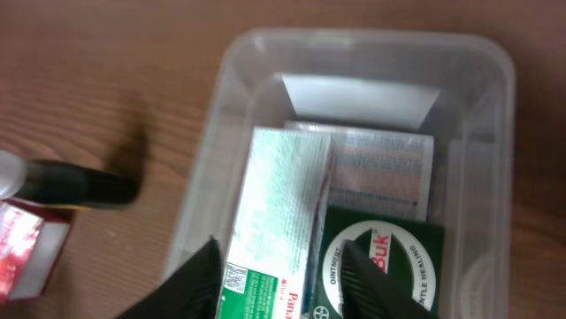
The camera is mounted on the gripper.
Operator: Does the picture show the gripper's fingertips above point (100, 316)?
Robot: yes
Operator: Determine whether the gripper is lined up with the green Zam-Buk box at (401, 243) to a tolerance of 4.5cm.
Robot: no
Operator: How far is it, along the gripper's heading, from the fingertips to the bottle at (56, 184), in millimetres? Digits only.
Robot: 98
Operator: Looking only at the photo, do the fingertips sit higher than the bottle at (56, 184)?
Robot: no
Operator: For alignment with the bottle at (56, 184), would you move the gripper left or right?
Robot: left
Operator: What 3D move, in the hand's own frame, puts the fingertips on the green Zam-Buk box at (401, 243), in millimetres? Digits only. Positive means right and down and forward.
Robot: [64, 32, 47]
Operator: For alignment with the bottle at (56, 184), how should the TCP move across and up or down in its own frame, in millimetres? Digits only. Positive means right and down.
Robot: [-155, 27]
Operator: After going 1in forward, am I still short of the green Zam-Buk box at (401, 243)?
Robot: yes
